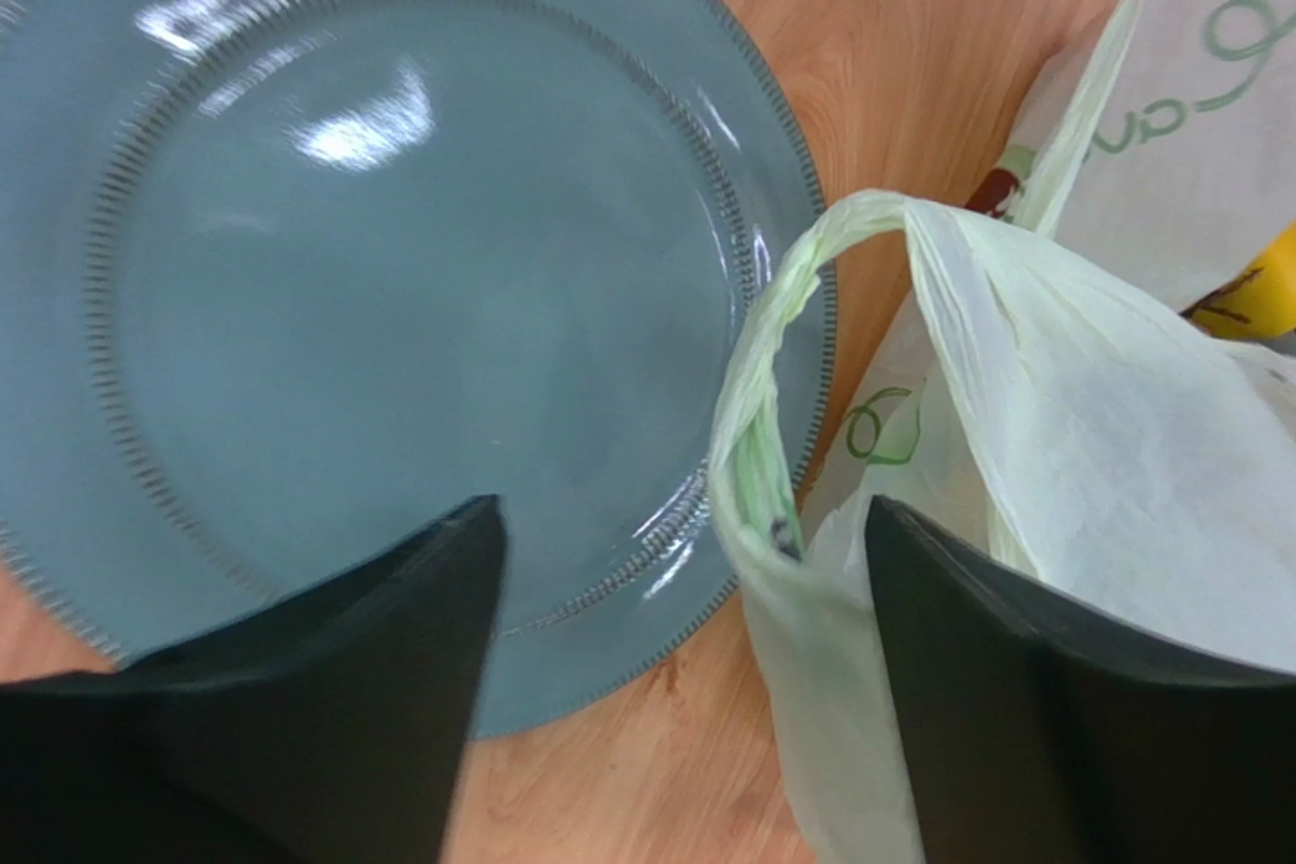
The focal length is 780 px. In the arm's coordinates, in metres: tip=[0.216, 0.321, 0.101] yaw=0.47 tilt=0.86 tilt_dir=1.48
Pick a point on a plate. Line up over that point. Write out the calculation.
Plate: pixel (355, 242)
Spot straight below the gripper: (521, 440)
Offset right in the picture ≈ -0.040 m
Offset up in the picture ≈ 0.055 m
Picture right, in the arm's axes = (cos(yaw), sin(yaw)) = (cos(0.47), sin(0.47)) = (0.892, 0.453)
Picture up, in the arm's axes = (-sin(yaw), cos(yaw)) = (-0.453, 0.892)
Move = offset right × picture right + offset up × picture up = -0.040 × (0.892, 0.453) + 0.055 × (-0.453, 0.892) = (-0.061, 0.031) m
Goal = tip + move = (0.216, 0.321) + (-0.061, 0.031) = (0.155, 0.352) m
Length of the move = √((-0.061)² + 0.031²) = 0.068 m
Lined up already (within 0.02 m)? 0.068 ≥ 0.02, so no
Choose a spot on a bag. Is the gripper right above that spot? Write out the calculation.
Bag: pixel (1133, 450)
Spot straight below the gripper: (521, 440)
Offset right in the picture ≈ 0.105 m
Offset up in the picture ≈ 0.006 m
Picture right, in the arm's axes = (cos(yaw), sin(yaw)) = (cos(0.47), sin(0.47)) = (0.892, 0.453)
Picture up, in the arm's axes = (-sin(yaw), cos(yaw)) = (-0.453, 0.892)
Move = offset right × picture right + offset up × picture up = 0.105 × (0.892, 0.453) + 0.006 × (-0.453, 0.892) = (0.091, 0.053) m
Goal = tip + move = (0.216, 0.321) + (0.091, 0.053) = (0.307, 0.374) m
Length of the move = √(0.091² + 0.053²) = 0.105 m
Lined up (within 0.02 m)? 0.105 ≥ 0.02, so no
